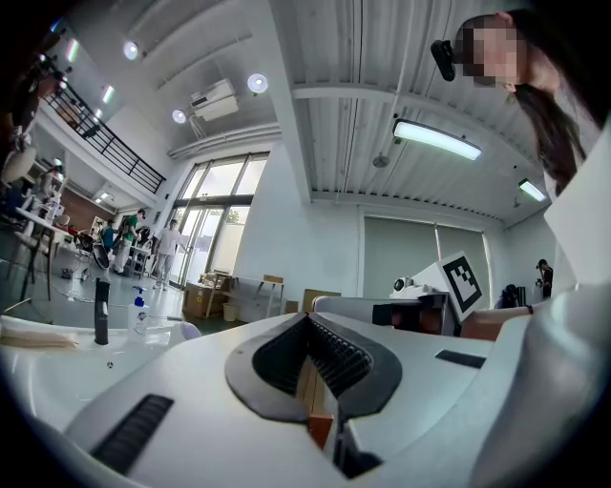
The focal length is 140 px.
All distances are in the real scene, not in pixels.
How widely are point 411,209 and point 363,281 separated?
1.754m

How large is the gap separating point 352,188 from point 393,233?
1.202 metres

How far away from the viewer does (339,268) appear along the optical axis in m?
2.377

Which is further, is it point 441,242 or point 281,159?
point 281,159

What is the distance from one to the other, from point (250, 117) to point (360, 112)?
3.991 meters

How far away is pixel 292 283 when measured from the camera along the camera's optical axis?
2382mm

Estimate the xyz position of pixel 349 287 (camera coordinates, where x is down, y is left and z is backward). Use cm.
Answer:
(75.5, -70.7, -225.8)

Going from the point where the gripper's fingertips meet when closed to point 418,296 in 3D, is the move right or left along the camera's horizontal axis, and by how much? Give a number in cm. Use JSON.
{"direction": "right", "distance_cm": 11.0}

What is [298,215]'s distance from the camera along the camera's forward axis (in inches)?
108.02

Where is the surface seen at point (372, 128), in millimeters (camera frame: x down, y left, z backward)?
(-1366, -791, -1378)

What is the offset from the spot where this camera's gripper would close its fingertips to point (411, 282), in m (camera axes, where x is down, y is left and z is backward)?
(0.001, -0.130, -0.052)

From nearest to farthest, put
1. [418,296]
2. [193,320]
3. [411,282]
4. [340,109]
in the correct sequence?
[418,296]
[411,282]
[340,109]
[193,320]

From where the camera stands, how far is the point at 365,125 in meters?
1.367

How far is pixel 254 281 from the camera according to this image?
234.3cm

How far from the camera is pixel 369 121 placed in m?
1.303

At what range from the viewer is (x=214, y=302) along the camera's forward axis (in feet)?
6.281

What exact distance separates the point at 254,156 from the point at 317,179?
2790mm

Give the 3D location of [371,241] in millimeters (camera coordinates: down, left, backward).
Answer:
(1, -1233, -2602)

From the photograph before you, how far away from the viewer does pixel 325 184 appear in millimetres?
2583

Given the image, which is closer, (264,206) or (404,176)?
(404,176)

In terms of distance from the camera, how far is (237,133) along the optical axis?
3504mm

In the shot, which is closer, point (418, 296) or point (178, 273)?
point (418, 296)

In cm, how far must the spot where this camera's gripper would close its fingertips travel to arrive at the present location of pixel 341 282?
234.6

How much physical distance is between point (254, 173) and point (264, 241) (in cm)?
228.9

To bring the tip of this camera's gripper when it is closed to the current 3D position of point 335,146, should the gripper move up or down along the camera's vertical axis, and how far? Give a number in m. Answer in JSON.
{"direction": "up", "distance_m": 1.364}

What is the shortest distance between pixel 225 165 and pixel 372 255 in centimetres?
497.0

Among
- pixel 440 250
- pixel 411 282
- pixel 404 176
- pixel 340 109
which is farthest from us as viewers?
pixel 440 250
